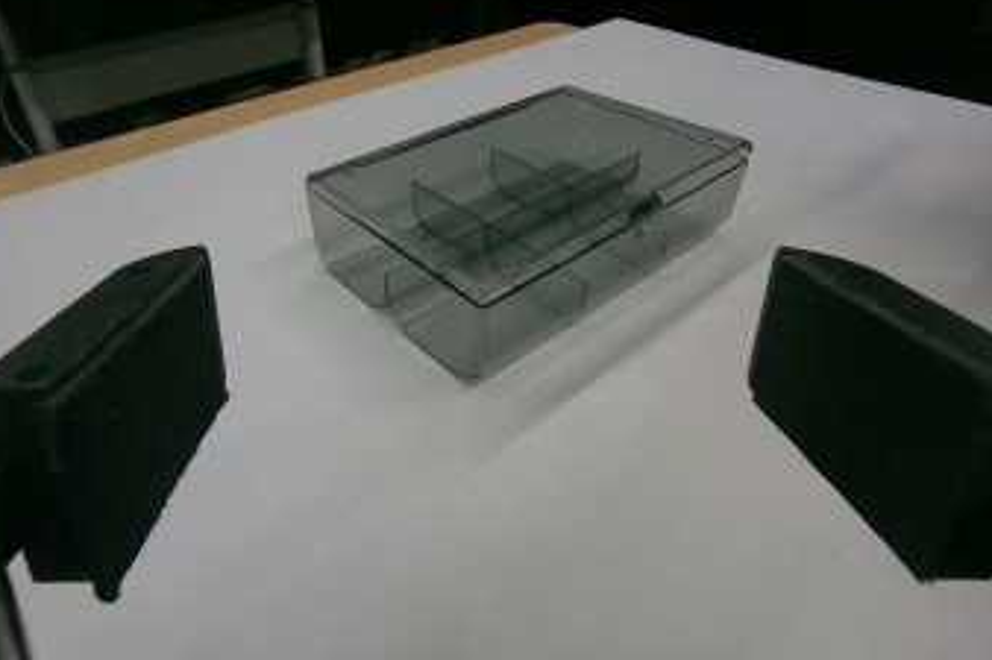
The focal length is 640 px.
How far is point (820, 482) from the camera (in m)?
0.219
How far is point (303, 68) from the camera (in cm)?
185.8
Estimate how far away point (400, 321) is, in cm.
28.2
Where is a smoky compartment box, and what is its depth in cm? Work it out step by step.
Position in the image: (491, 224)
Edge pixels: (354, 289), (751, 151)
Size in the image = sqrt((751 - 354)^2 + (289 - 151)^2) = 420 px
True size: about 20.5 cm
Depth = focal length * true size / size in the image = 640 * 20.5 / 420 = 31.2 cm
